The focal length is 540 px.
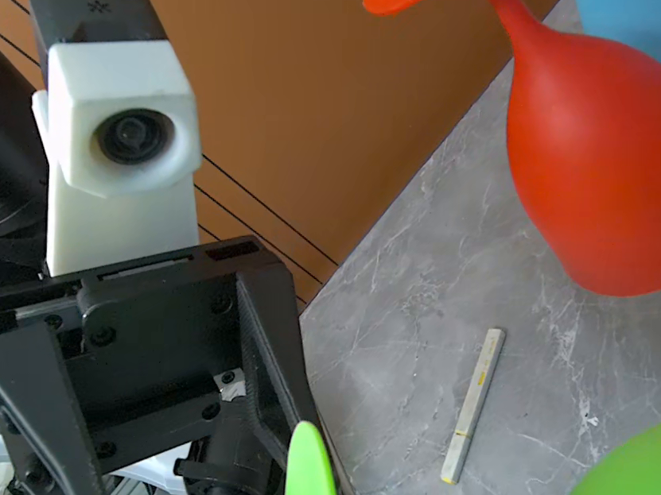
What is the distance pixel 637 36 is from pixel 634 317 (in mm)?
199

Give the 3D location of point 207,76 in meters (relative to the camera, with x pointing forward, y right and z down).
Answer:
(0.658, -0.143, -0.184)

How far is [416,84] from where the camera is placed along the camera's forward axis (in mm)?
734

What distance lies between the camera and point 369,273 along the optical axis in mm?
666

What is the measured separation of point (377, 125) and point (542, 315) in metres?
0.375

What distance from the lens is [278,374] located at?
16.5 centimetres

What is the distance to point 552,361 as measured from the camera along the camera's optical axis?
415mm

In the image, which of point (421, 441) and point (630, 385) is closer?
point (630, 385)

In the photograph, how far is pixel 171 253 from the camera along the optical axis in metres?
0.195

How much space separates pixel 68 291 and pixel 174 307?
1.38 inches

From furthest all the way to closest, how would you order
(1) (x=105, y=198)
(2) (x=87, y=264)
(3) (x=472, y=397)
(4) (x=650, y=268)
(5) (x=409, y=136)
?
(5) (x=409, y=136) > (3) (x=472, y=397) > (4) (x=650, y=268) > (2) (x=87, y=264) > (1) (x=105, y=198)

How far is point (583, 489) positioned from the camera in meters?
0.125

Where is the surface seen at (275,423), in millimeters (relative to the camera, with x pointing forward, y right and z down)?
(176, -18, 55)

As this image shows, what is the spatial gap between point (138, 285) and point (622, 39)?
0.848 ft

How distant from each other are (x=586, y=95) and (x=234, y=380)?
16.8 centimetres

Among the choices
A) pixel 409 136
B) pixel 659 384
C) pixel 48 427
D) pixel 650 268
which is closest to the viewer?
pixel 48 427

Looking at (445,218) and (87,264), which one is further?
(445,218)

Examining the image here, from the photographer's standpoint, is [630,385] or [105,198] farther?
[630,385]

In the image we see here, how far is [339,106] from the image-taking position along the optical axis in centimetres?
71.5

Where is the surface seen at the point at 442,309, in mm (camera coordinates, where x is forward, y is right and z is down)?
(535, 114, 60)

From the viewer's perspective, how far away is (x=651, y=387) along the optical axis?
1.147 ft

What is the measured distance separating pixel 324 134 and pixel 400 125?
0.356ft

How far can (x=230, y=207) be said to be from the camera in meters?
0.722
